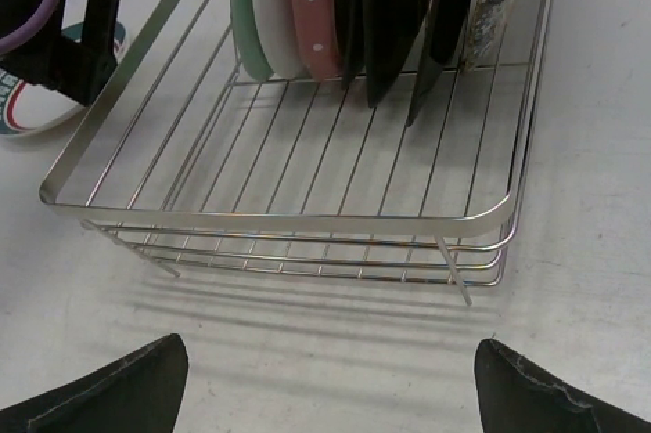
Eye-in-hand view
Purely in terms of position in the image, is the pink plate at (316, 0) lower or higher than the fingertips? higher
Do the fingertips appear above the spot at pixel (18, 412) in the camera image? yes
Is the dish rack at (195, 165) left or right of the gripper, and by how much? left 14.0 cm
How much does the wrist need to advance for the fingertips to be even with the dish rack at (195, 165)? 32.4 cm
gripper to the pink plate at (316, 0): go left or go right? left
